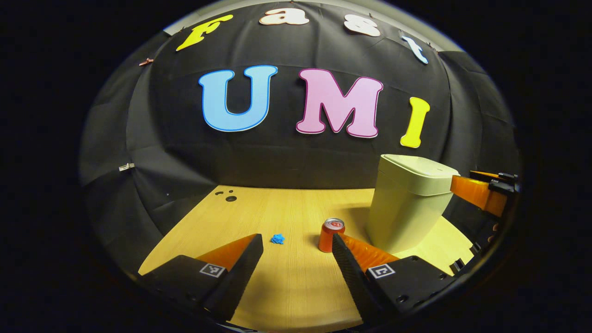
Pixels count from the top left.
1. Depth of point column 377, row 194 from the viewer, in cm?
39.3cm.
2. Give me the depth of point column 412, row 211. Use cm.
23.0cm.
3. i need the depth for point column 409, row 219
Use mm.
239mm.
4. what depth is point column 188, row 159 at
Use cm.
59.5cm.
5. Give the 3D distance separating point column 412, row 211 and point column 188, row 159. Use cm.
87.8cm.
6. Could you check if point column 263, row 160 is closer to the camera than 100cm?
Yes.
